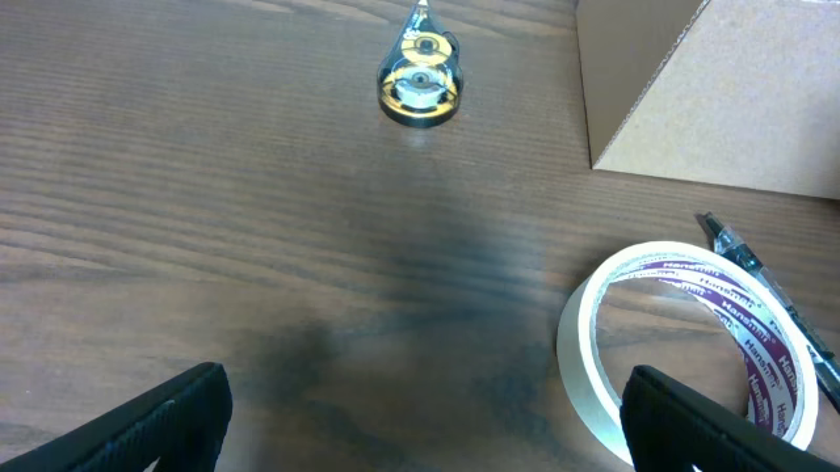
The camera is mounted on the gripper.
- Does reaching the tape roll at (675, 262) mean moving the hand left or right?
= right
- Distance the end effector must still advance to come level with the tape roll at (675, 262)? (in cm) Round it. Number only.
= 9
